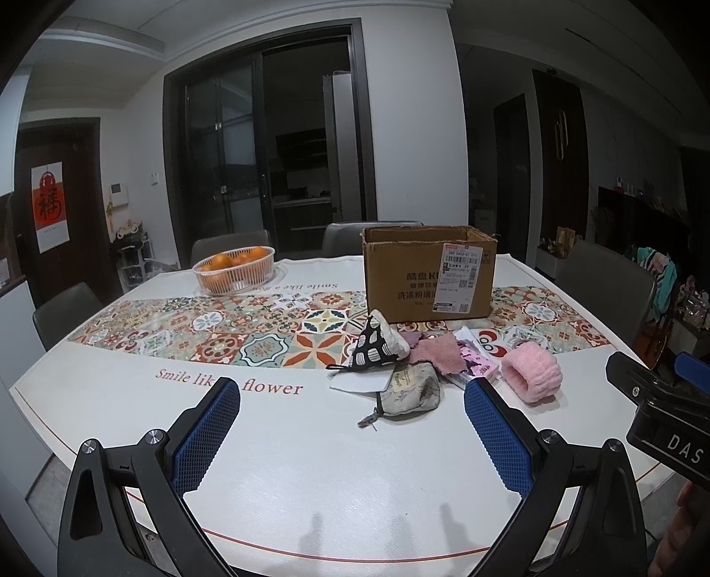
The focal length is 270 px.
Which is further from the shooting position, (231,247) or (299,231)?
(299,231)

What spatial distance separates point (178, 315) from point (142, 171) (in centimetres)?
193.3

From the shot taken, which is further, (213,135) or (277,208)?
(277,208)

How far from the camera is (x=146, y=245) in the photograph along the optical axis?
5.735ft

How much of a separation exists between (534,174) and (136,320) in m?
3.201

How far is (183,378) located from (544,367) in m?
0.517

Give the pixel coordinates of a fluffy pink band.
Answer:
(531, 374)

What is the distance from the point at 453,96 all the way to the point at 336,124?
2.619 feet

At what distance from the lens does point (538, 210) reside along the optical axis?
217.9 centimetres

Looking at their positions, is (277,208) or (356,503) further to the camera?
(277,208)

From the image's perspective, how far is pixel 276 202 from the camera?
3652mm

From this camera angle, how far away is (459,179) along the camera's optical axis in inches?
57.70

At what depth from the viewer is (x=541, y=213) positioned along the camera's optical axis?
2.127m

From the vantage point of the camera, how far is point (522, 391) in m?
0.283

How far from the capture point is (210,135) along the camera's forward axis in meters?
1.536

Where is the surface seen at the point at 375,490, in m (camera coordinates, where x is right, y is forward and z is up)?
(0.022, 0.210, -0.176)

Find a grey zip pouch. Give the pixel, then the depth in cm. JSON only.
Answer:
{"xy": [410, 391], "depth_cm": 29.6}

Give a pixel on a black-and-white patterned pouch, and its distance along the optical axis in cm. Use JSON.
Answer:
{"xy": [377, 344], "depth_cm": 33.5}

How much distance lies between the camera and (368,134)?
1408mm

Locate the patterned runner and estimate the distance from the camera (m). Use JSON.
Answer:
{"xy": [213, 333], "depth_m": 0.500}

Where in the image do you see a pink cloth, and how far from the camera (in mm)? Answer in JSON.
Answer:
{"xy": [439, 352], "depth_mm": 356}

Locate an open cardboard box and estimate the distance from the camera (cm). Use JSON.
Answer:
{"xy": [428, 273], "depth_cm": 44.0}

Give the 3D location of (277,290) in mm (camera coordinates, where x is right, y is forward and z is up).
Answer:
(-190, 680, 28)
